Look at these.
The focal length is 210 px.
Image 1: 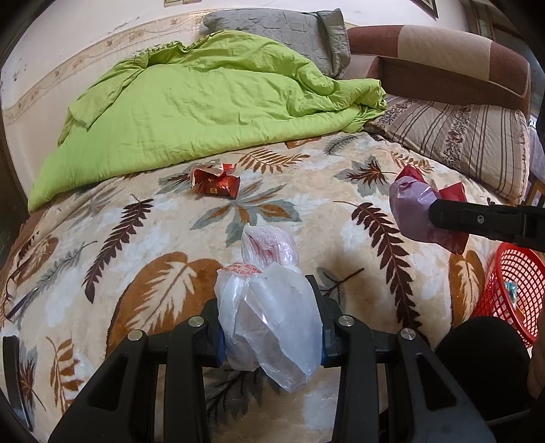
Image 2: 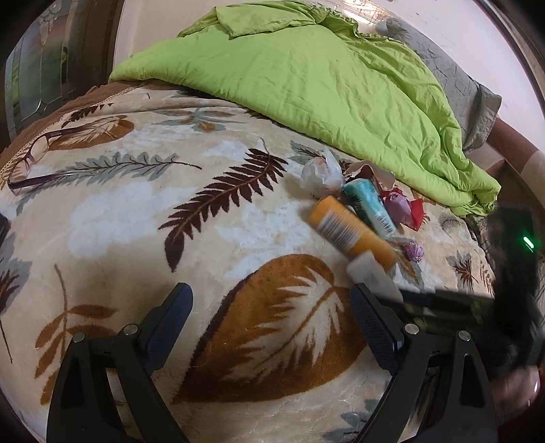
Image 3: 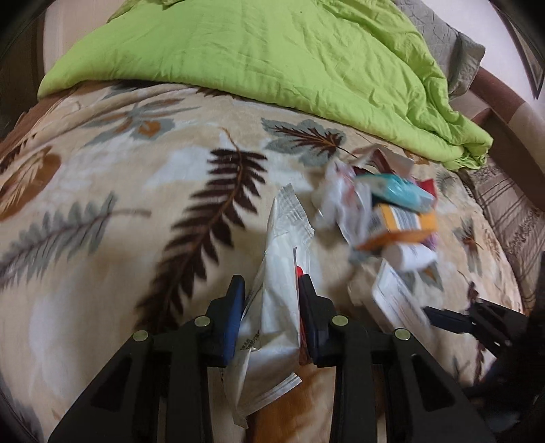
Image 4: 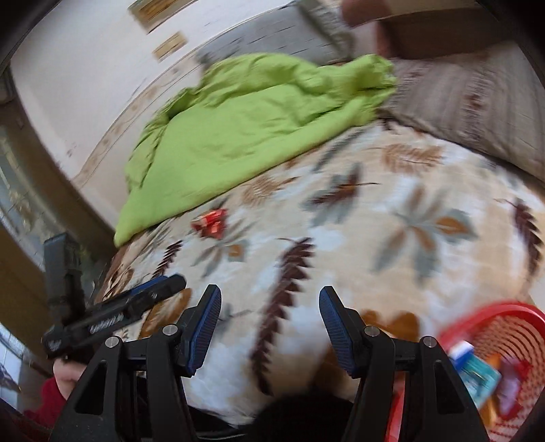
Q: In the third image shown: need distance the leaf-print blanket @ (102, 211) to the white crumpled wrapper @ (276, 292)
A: 0.151 metres
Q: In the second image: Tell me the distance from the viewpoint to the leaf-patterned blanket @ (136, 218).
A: 0.151 metres
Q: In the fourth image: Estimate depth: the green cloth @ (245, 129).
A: 0.640 metres
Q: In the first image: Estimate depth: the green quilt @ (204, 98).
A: 0.513 metres
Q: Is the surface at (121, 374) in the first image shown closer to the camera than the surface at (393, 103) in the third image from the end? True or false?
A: true
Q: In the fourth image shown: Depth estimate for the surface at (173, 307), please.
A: 0.372 metres
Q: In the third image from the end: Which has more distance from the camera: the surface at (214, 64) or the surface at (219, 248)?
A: the surface at (214, 64)
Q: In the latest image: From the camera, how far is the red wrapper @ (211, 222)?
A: 0.470 metres
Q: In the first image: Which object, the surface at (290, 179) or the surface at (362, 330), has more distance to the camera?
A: the surface at (290, 179)
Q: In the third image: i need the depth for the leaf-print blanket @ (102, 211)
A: 0.129 metres
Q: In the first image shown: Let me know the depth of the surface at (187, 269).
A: 0.222 metres
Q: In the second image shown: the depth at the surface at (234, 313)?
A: 0.129 metres
